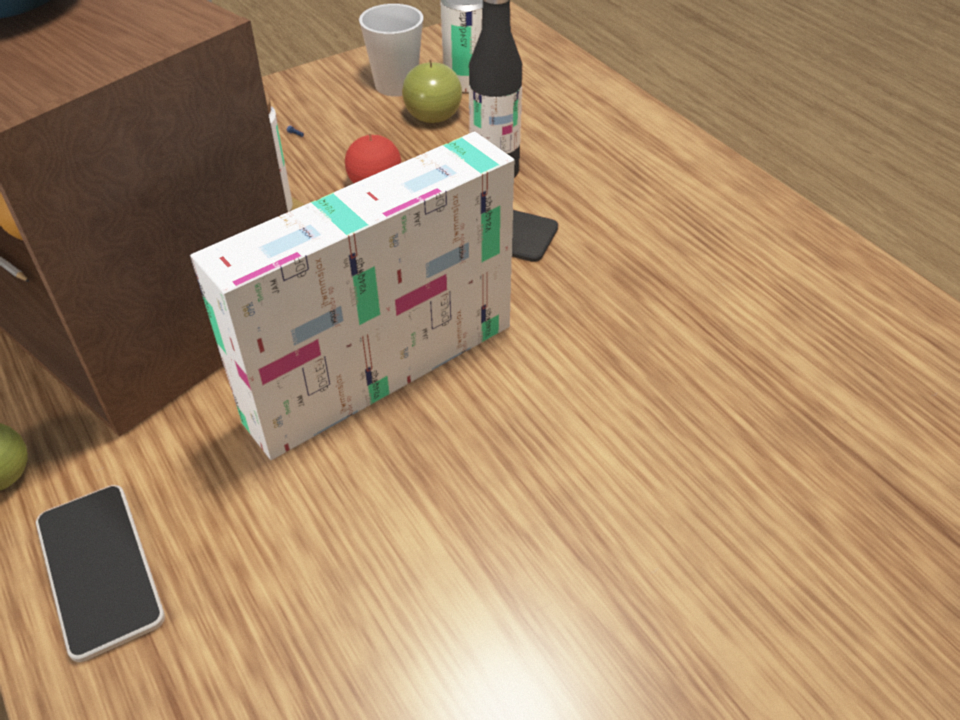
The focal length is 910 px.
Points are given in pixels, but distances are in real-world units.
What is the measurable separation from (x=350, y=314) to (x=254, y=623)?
255 millimetres

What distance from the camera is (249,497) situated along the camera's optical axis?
2.538ft

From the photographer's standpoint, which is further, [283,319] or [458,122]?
[458,122]

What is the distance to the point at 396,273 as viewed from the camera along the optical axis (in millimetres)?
761

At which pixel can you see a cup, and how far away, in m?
[392,47], 1.161 m

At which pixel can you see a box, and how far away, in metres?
[362,290], 0.746 metres

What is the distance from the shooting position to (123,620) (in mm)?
687

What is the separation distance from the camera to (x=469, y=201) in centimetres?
76.6

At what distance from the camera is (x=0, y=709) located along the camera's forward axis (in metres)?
1.272

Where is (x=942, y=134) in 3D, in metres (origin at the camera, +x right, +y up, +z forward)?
(1.155, 0.563, 2.262)

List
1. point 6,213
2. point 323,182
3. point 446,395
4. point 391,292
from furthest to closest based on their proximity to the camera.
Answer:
point 323,182, point 6,213, point 446,395, point 391,292

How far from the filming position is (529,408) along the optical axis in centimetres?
84.1

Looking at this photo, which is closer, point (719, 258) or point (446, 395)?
point (446, 395)

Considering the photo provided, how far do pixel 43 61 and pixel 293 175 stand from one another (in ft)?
1.451

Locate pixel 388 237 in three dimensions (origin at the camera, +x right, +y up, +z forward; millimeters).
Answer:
(-74, 99, 729)

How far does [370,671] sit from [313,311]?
0.279 metres

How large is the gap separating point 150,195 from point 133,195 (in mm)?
15

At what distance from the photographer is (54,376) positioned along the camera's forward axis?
862 mm

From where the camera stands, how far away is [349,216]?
0.717 metres
